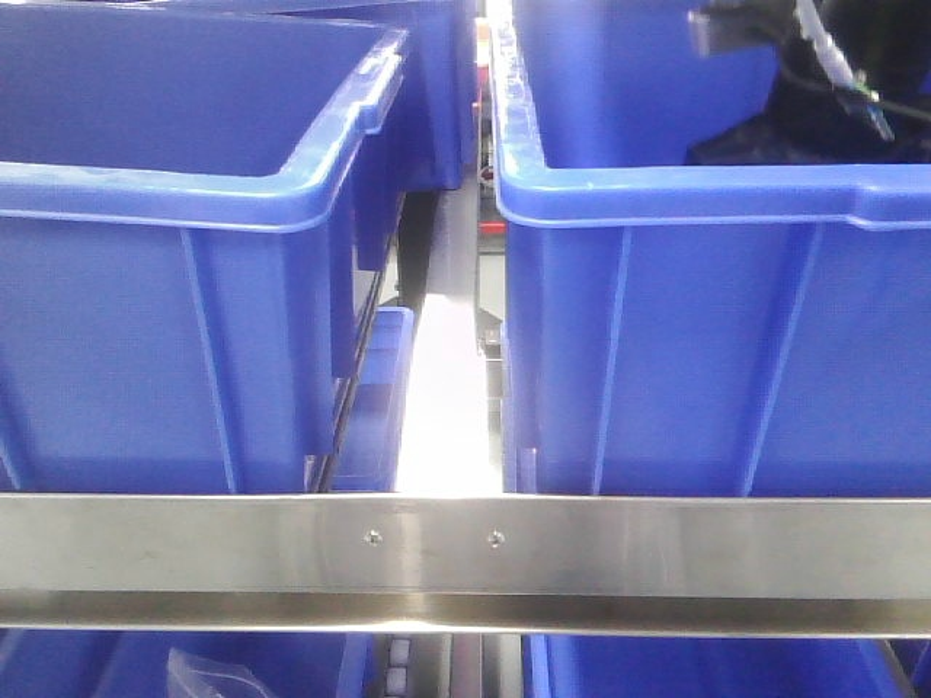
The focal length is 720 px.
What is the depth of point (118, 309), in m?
0.289
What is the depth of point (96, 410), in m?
0.318
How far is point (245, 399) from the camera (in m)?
0.310
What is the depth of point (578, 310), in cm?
28.1
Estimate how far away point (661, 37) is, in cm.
64.7
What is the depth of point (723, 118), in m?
0.682
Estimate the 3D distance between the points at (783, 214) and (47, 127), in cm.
57.6
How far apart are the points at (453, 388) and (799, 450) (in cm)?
17.7
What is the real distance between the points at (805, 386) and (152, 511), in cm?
29.5
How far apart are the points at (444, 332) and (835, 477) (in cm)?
23.0
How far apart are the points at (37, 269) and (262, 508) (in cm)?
13.6
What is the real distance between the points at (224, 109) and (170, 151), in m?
0.061
